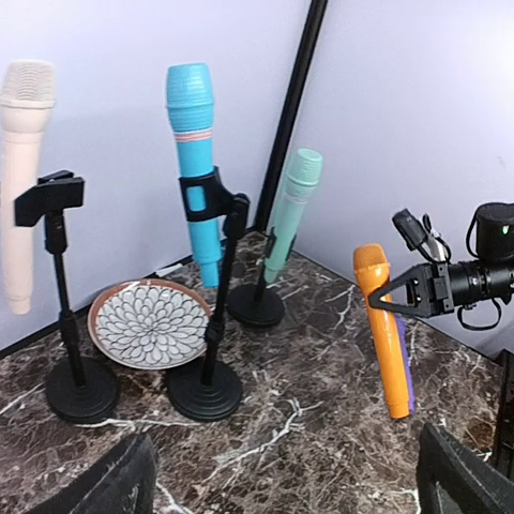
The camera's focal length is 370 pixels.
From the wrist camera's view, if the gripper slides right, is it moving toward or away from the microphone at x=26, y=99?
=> away from
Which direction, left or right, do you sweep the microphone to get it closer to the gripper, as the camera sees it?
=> right
